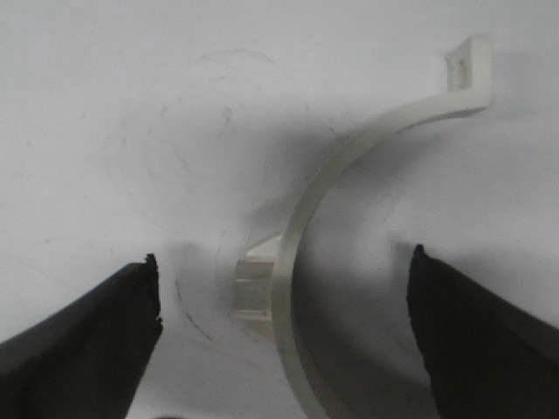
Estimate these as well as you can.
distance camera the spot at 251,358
About 14 centimetres.
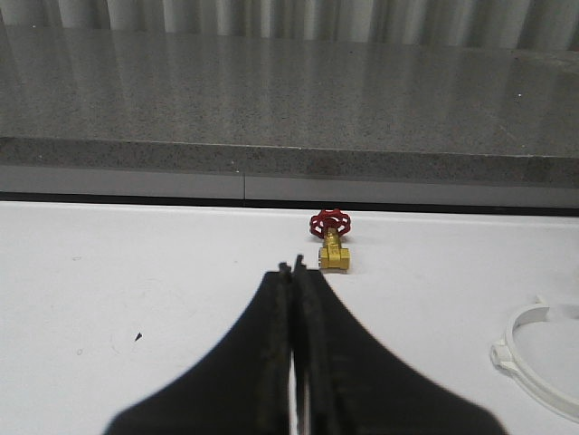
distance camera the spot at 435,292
About 50 centimetres.
